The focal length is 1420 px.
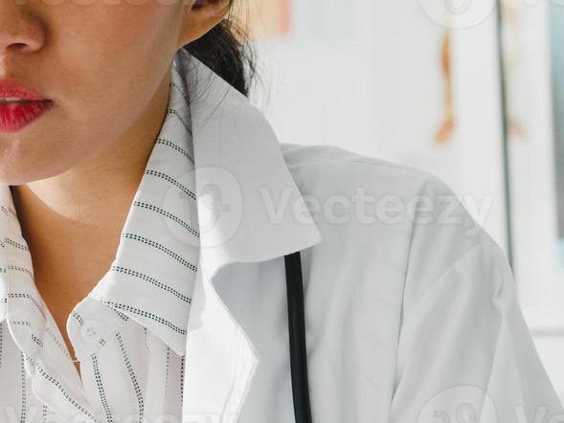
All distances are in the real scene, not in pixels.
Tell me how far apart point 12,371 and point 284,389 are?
0.85 ft

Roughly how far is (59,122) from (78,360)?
23cm

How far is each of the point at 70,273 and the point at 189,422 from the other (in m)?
0.23

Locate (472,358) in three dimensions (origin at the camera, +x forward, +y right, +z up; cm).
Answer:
(117, 15, -12)

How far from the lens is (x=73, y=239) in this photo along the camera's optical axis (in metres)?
1.35

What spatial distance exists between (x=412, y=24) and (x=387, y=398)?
104 centimetres

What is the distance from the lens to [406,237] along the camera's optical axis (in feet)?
4.09

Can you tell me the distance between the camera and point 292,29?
7.31 ft

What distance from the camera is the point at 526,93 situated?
2.05 meters

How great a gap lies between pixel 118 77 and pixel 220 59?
0.33m

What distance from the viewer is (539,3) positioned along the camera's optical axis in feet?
6.73

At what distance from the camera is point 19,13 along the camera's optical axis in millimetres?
1151

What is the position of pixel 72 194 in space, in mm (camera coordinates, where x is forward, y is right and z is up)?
(1338, -199, 16)

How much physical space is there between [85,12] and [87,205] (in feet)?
0.75

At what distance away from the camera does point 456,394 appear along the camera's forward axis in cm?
116

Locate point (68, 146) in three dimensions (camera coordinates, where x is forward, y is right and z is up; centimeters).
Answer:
(119, -18, 5)

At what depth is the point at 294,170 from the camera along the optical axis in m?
1.38

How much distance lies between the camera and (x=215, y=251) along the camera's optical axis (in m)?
1.23
